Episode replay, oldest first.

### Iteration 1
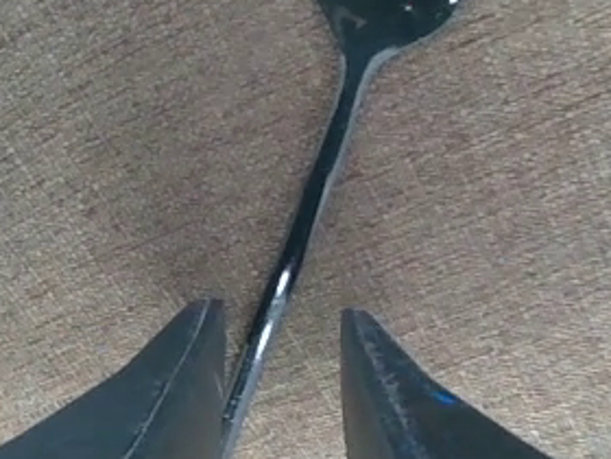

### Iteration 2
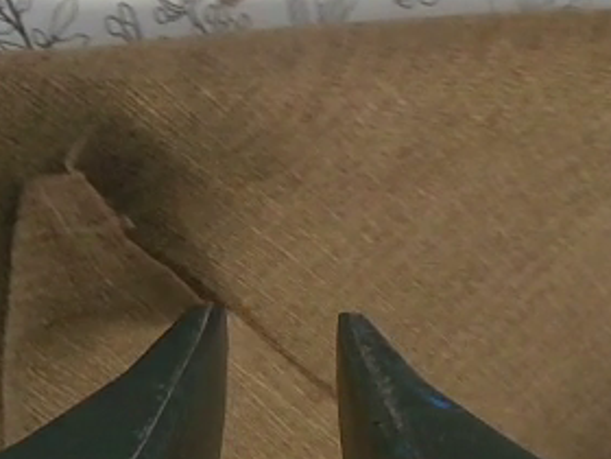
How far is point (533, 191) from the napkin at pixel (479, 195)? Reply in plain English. Roughly 1.8 cm.
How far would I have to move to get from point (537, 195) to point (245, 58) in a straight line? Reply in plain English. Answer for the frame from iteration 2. They're about 9.6 cm apart.
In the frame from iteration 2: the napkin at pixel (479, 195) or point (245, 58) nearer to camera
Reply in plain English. point (245, 58)
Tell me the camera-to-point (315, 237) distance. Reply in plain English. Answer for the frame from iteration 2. 19.1 cm from the camera.
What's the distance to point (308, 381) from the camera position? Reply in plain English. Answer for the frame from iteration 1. Maybe 16.2 cm.
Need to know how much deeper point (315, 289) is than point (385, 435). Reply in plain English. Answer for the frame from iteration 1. About 6.4 cm.
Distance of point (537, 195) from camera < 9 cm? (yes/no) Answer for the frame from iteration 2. no
